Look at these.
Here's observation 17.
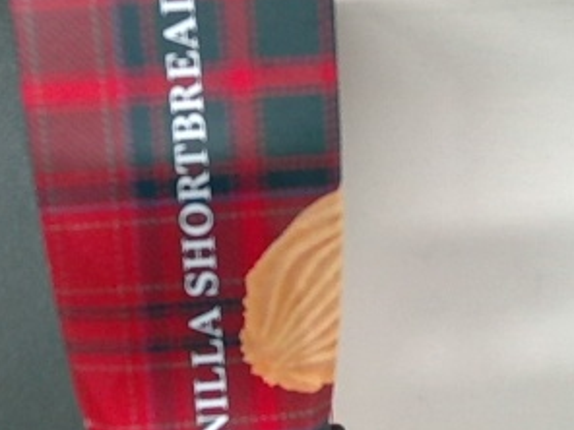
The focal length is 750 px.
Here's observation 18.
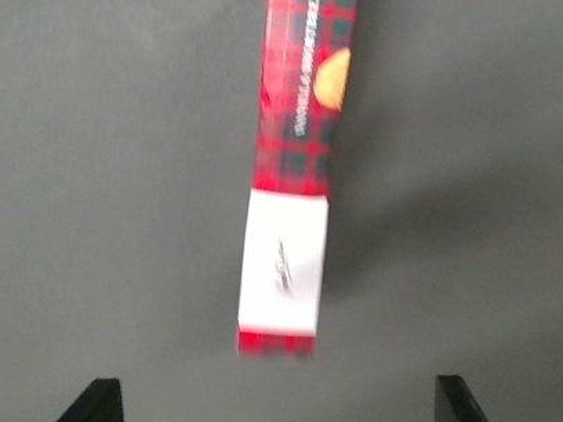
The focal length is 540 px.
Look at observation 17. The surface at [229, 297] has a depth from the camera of 101 mm.
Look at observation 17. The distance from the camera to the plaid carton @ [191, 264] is 100 mm.
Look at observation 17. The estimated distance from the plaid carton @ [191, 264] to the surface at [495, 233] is 180 mm.
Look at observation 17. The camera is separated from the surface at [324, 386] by 105 mm.
